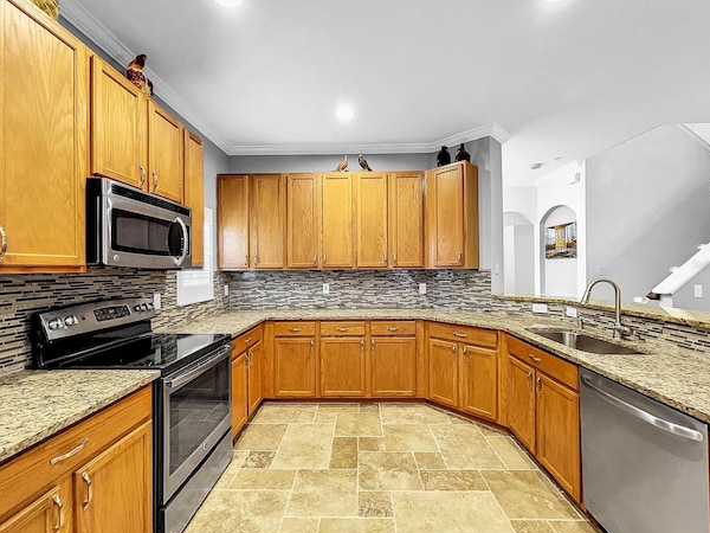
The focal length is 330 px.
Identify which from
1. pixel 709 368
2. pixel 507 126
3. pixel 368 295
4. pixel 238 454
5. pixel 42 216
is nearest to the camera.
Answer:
pixel 42 216

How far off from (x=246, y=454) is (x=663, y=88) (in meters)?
4.22

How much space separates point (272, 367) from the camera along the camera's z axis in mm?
3235

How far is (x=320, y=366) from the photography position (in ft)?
10.6

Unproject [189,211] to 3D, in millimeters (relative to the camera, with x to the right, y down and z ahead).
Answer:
(-1128, -376, 2273)

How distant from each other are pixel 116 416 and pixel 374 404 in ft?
7.85

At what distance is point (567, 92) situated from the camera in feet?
8.50

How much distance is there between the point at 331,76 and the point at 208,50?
80 centimetres

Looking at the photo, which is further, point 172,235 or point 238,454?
point 238,454

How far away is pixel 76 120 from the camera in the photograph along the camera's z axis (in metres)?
1.41

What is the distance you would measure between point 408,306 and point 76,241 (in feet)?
9.98

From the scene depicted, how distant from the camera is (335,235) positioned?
3491mm

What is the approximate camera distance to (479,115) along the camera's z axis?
9.75 ft

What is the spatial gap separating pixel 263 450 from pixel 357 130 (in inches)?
114

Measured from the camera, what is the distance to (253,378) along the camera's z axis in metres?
2.86

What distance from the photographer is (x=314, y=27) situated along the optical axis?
1862mm

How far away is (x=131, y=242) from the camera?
5.56 ft

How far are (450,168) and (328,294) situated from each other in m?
1.88

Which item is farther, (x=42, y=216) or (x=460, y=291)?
(x=460, y=291)

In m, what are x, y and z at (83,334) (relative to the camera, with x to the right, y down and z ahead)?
(-1.43, 0.36, 1.76)

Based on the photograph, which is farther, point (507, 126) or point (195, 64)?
point (507, 126)

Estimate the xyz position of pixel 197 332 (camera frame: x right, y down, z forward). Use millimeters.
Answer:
(-1180, 493, 2490)

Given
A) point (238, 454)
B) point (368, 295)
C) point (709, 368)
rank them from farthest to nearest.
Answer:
point (368, 295) → point (238, 454) → point (709, 368)
